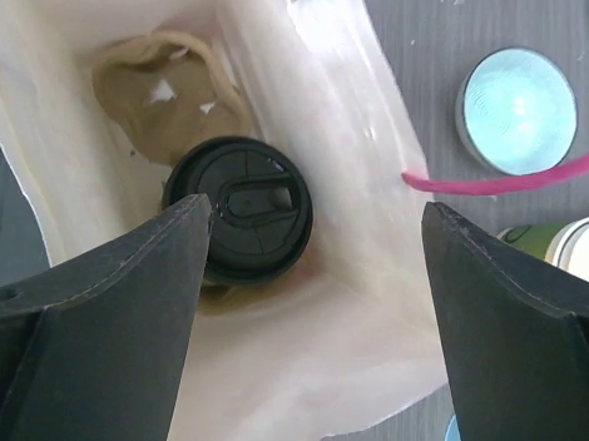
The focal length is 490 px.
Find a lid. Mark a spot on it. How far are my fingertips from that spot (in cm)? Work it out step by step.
Where the fingertips would meet: pixel (313, 214), depth ≈ 14.9 cm
Lid: pixel (258, 193), depth ≈ 28.9 cm
Forward = object depth - fingertip depth = 28.9 - 14.9 = 14.0 cm
Right of the fingertips ≈ -3.5 cm
Down from the fingertips ≈ 0.5 cm
Total distance = √(forward² + right² + down²) = √(14.0² + (-3.5)² + 0.5²) = 14.4 cm
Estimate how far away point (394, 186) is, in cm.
19.6
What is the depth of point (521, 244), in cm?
40.7
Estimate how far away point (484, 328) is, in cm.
9.5
